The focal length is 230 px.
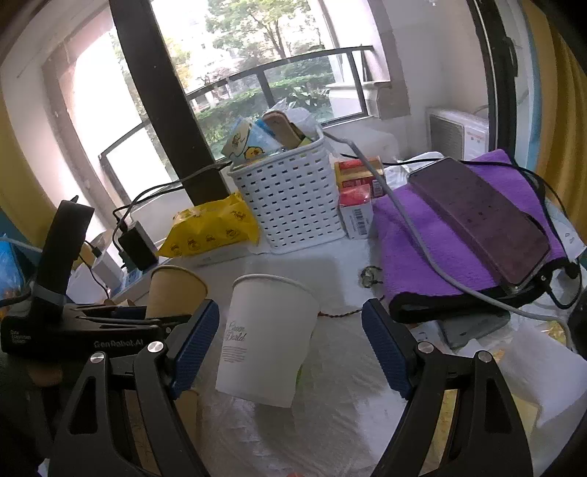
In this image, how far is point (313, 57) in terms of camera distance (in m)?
1.377

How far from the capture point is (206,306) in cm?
10.5

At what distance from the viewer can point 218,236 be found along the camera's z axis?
26.4 centimetres

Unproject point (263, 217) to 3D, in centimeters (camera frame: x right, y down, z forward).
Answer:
(-2.9, -2.4, 23.7)

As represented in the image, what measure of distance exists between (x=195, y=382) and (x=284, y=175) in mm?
217

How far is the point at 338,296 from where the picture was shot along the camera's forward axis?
19.8cm

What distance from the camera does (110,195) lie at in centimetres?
142.8

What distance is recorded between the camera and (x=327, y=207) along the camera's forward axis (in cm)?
22.8

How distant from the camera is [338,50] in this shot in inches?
52.91

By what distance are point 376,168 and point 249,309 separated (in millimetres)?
217

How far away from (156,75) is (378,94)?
1.760m

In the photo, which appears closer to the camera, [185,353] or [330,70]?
[185,353]

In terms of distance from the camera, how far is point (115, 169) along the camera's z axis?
1450 millimetres

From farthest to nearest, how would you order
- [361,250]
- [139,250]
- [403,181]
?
[139,250] → [403,181] → [361,250]

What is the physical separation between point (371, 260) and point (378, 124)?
181.3 centimetres

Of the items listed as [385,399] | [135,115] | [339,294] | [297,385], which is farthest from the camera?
[135,115]

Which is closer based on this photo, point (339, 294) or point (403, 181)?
point (339, 294)

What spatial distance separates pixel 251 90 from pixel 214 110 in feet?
1.076

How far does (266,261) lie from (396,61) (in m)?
1.974

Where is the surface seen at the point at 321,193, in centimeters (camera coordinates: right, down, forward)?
(3.1, -4.5, 21.8)

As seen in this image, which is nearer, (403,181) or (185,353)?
(185,353)

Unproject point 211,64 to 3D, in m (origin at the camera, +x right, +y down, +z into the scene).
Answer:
(-0.611, -1.350, 1.275)

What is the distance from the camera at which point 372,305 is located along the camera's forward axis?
0.105m
